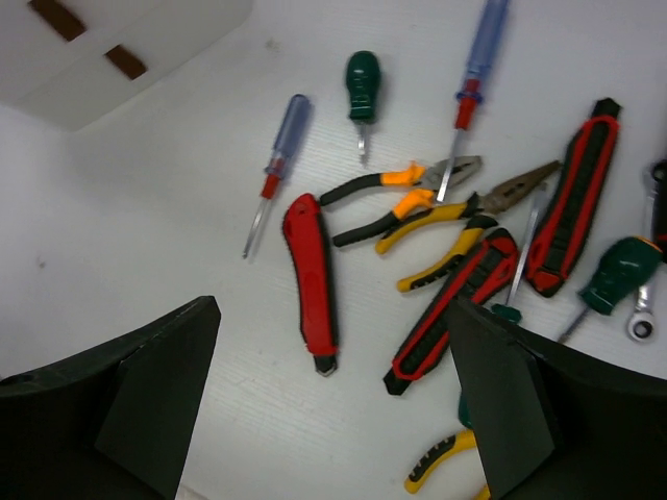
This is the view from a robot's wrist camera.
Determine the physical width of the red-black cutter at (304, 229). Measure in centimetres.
3.1

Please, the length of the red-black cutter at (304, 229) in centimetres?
15.7

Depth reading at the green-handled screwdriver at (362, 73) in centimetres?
35.1

